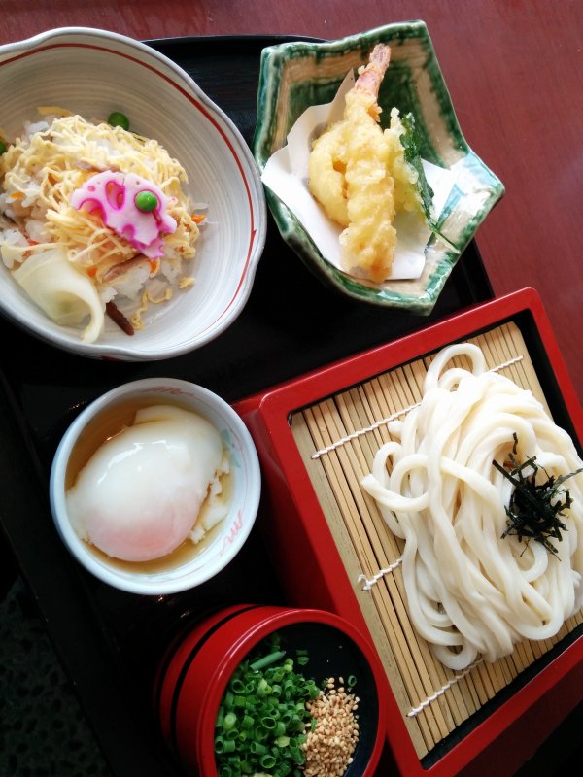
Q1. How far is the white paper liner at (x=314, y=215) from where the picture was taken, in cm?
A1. around 53.2cm

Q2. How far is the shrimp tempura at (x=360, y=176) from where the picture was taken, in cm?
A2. around 52.8cm

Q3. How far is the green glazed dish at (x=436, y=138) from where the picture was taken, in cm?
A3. around 58.5cm

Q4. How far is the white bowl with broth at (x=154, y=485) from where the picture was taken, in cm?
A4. around 46.2cm

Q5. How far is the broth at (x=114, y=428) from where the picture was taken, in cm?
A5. around 47.3cm

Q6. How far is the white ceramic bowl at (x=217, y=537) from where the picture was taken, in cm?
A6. around 47.9cm

